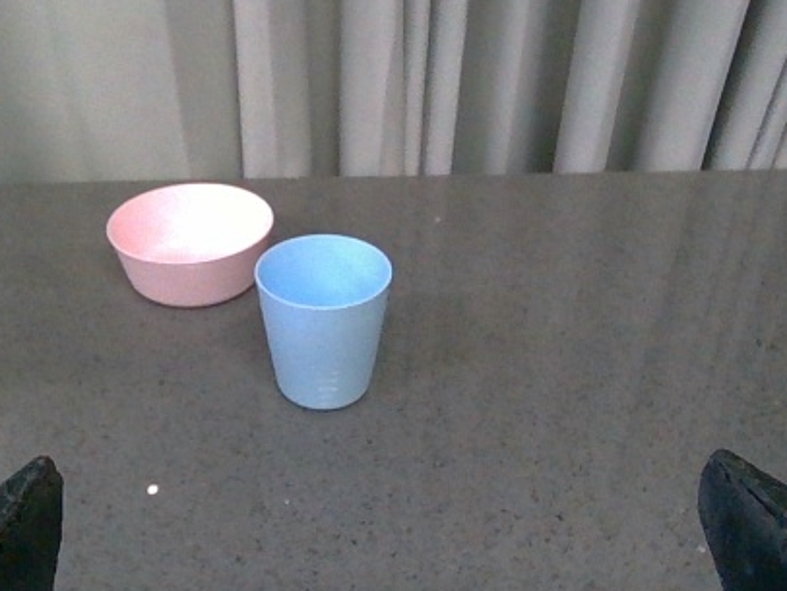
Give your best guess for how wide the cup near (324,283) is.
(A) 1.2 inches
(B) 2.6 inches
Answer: (B) 2.6 inches
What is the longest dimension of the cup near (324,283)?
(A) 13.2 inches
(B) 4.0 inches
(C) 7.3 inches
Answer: (B) 4.0 inches
